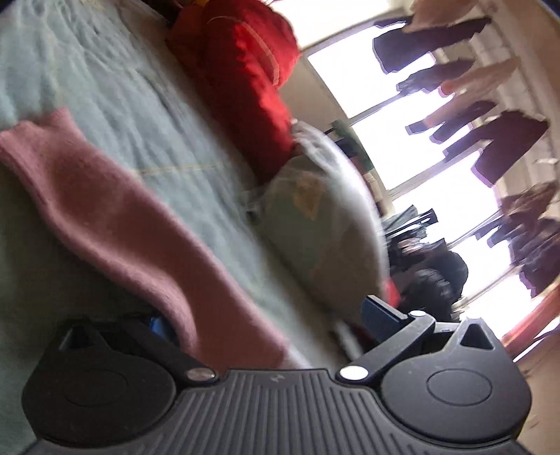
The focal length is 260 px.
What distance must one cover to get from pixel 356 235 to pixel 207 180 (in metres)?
0.323

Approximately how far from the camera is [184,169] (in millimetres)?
265

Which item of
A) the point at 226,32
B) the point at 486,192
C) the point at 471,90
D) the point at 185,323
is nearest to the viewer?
the point at 185,323

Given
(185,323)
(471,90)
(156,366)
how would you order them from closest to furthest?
1. (156,366)
2. (185,323)
3. (471,90)

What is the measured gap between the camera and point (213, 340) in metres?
0.122

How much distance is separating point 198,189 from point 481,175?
1.510 meters

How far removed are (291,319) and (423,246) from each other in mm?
1583

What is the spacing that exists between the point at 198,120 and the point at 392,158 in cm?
222.1

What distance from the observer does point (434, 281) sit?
681 millimetres

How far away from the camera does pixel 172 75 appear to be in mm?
387

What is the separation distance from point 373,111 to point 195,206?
7.545 feet

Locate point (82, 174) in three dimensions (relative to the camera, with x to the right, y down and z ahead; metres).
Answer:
(-0.098, -0.031, 0.101)

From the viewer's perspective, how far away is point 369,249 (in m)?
0.527

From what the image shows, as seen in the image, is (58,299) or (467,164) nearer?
(58,299)

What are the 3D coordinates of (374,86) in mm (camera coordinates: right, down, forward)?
(888, -1366, 1993)

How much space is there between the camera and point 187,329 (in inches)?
4.28

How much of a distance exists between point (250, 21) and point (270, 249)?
583 millimetres

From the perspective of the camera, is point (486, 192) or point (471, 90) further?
point (486, 192)

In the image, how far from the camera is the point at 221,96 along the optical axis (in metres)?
0.497

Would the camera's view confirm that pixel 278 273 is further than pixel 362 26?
No

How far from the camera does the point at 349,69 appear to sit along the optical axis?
1977 millimetres

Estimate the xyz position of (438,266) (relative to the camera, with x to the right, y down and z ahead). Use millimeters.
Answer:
(1139, 219, 1593)

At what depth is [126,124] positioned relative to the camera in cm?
19.4
